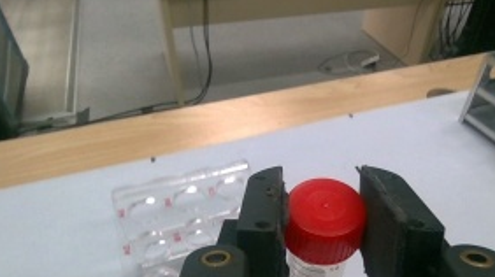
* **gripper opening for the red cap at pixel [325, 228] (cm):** 1.7
